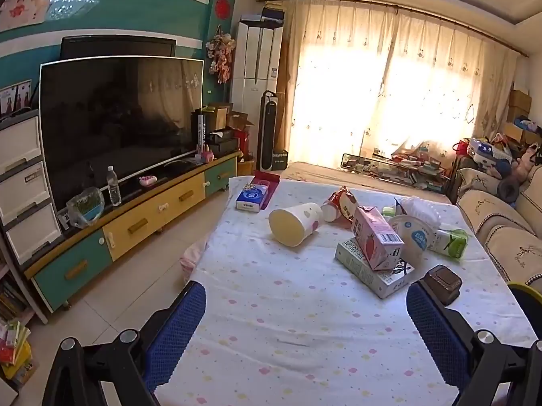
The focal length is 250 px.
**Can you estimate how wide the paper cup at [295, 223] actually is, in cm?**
Around 6.1 cm across.

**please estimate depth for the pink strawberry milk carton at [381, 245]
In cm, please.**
32.5 cm from the camera.

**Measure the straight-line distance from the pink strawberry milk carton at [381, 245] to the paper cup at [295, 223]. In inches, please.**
Around 5.8 in, point to point.

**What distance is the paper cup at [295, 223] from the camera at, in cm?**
Roughly 40.7 cm from the viewpoint.

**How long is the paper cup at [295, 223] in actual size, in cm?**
It comes to about 9.4 cm.

